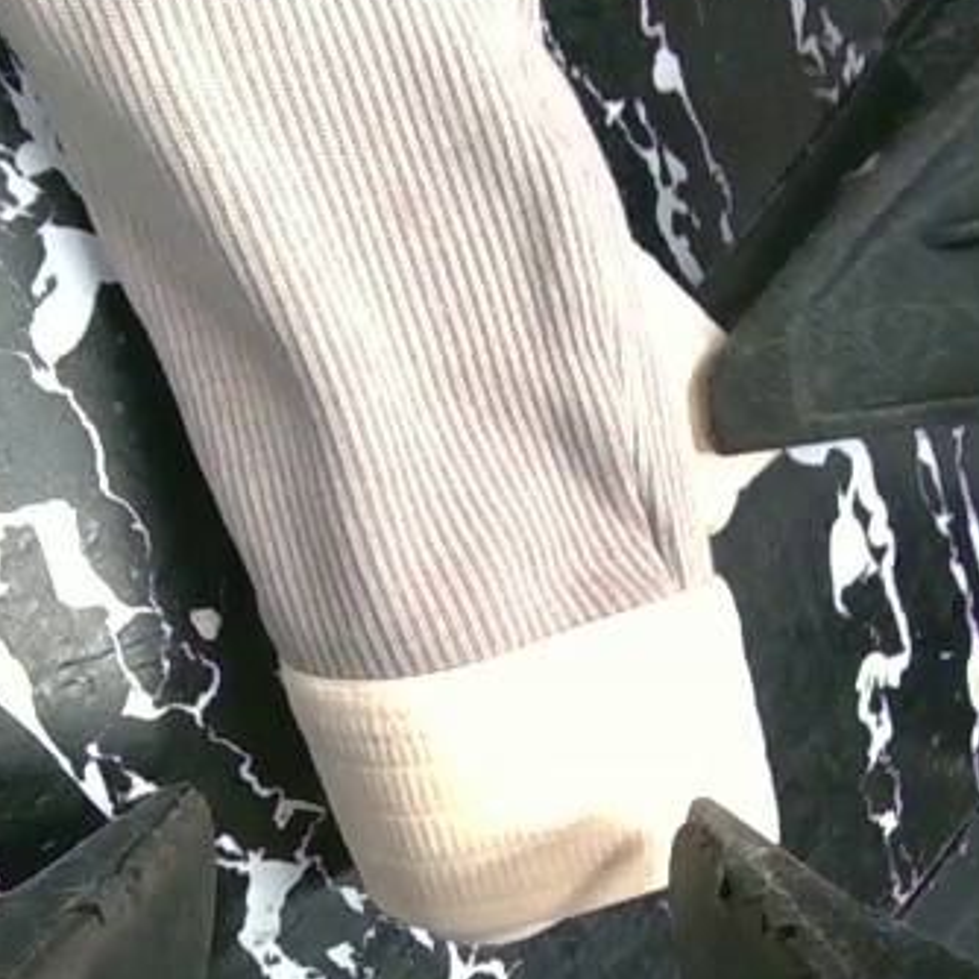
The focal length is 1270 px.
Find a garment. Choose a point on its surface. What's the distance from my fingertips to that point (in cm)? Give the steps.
Where the fingertips would meet: pixel (437, 823), depth ~ 14.9 cm
Garment: pixel (432, 344), depth ~ 14.0 cm
Ahead = object depth - fingertip depth = 14.0 - 14.9 = -0.9 cm
Right of the fingertips ~ 0.0 cm
Down from the fingertips ~ -5.4 cm
Total distance = sqrt(ahead**2 + right**2 + down**2) = sqrt((-0.9)**2 + 0.0**2 + (-5.4)**2) = 5.5 cm
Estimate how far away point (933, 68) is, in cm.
17.7
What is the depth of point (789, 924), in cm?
10.1
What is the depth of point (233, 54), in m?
0.13
